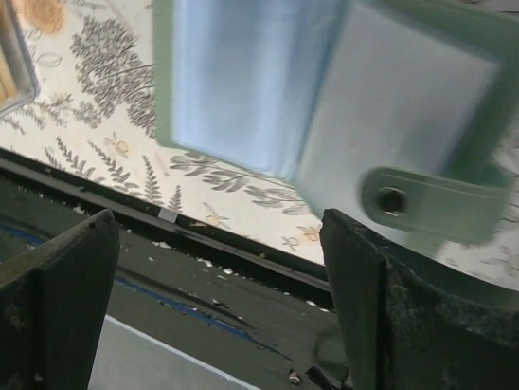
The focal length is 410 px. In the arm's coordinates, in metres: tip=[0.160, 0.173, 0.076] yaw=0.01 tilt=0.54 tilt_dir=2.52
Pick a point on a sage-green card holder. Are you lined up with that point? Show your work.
Sage-green card holder: pixel (344, 82)
Going straight down, the gripper lands at: (278, 139)
Offset right in the image ≈ 0.027 m
Offset up in the image ≈ 0.036 m
Image right, in the arm's axes = (cos(yaw), sin(yaw)) = (cos(0.01), sin(0.01)) = (1.000, 0.010)
Image up, in the arm's axes = (-sin(yaw), cos(yaw)) = (-0.010, 1.000)
Move = offset right × image right + offset up × image up = 0.027 × (1.000, 0.010) + 0.036 × (-0.010, 1.000) = (0.027, 0.036) m
Goal = tip + move = (0.160, 0.173) + (0.027, 0.036) = (0.187, 0.209) m
Distance to move = √(0.027² + 0.036²) = 0.045 m
Lined up (within 0.02 m)? 0.045 ≥ 0.02, so no
